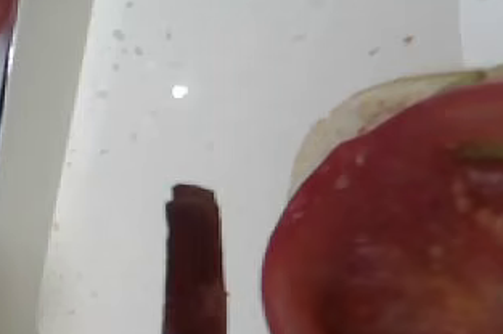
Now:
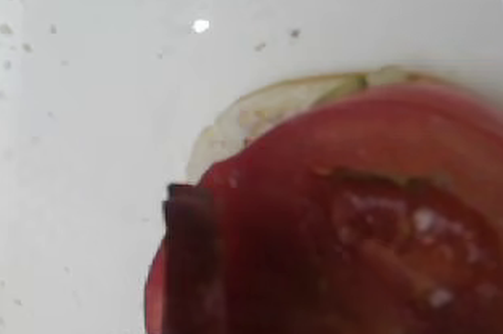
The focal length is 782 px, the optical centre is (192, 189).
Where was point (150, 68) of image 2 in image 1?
[261, 71]
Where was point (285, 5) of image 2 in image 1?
[399, 17]
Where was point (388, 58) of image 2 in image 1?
[492, 63]
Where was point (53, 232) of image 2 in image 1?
[141, 223]
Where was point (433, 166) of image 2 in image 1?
out of view
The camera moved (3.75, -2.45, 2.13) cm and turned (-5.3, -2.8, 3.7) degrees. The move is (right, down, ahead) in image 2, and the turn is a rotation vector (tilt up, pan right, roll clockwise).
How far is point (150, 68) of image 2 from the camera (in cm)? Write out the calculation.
In image 1: (261, 71)
Lens distortion: small
With the camera's turn undone = (261, 71) rotated by (5.3, 2.8, -3.7) degrees = (291, -11)
Shift in x = 291 - 150 = 141 px
Pixels from centre = 291 - 192 = 99 px
Depth = (focal length * move right - pixels from centre * move ahead) / shift = (782 * 3.75 - 99 * 2.13) / 141 = (2932.5 - 210.87) / 141 = 2721.63 / 141 = 19.3 cm
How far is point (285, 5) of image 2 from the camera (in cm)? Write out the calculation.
In image 1: (399, 17)
Lens distortion: small
With the camera's turn undone = (399, 17) rotated by (5.3, 2.8, -3.7) degrees = (432, -79)
Shift in x = 432 - 285 = 147 px
Pixels from centre = 432 - 192 = 240 px
Depth = (focal length * move right - pixels from centre * move ahead) / shift = (782 * 3.75 - 240 * 2.13) / 147 = (2932.5 - 511.2) / 147 = 2421.3 / 147 = 16.5 cm
